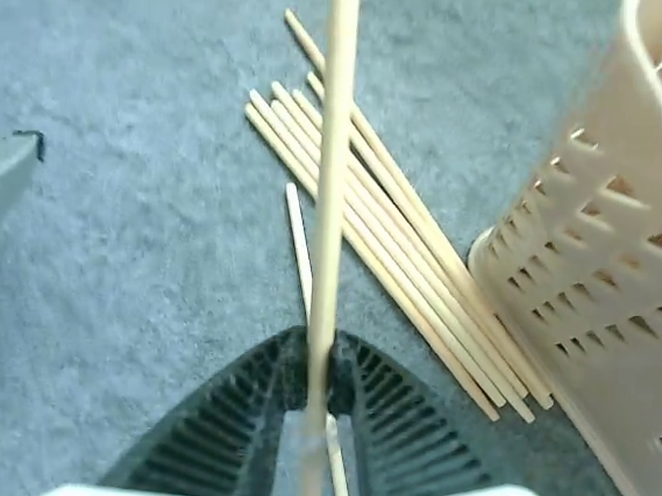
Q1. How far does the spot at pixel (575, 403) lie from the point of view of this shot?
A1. Along the camera's viewing axis, the spot at pixel (575, 403) is 8.7 inches out.

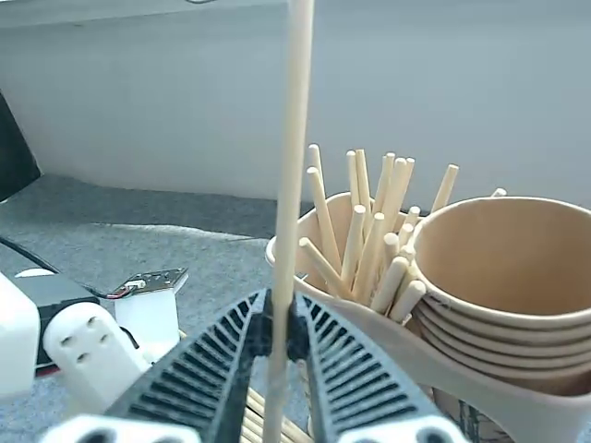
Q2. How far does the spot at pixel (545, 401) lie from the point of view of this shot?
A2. Along the camera's viewing axis, the spot at pixel (545, 401) is 5.1 inches out.

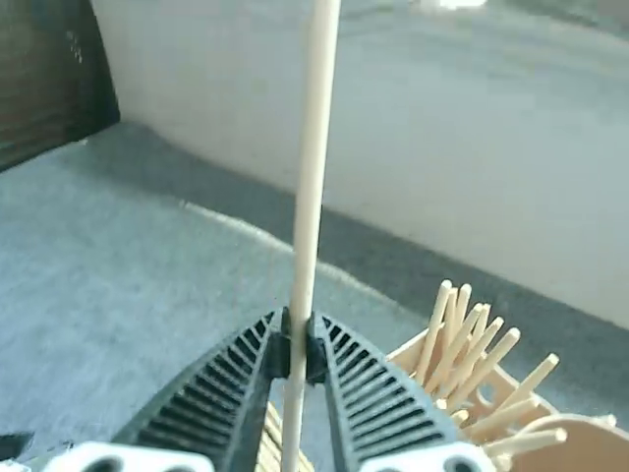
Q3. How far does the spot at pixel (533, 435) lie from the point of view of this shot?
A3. Along the camera's viewing axis, the spot at pixel (533, 435) is 7.4 inches out.

